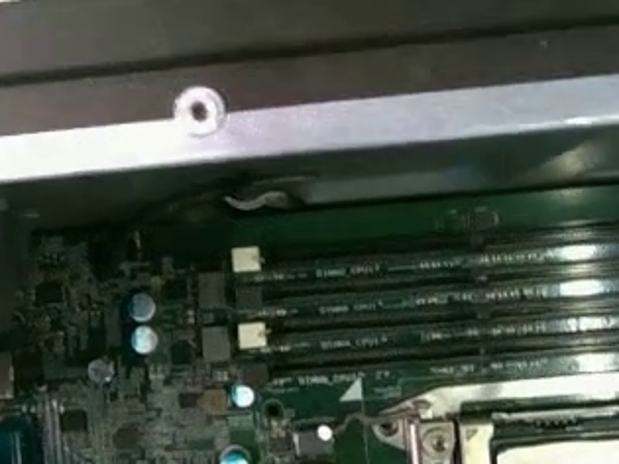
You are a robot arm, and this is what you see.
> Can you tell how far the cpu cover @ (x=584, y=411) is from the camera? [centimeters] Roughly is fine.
~22 cm.
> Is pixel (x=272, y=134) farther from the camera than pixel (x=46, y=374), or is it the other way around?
Pixel (x=46, y=374).
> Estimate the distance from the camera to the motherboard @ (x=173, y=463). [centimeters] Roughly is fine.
~22 cm.
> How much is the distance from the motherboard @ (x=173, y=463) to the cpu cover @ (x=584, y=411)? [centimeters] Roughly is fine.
~12 cm.
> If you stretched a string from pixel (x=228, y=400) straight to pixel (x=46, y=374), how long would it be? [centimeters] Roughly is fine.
~5 cm.
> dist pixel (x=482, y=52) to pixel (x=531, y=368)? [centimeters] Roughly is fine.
~16 cm.
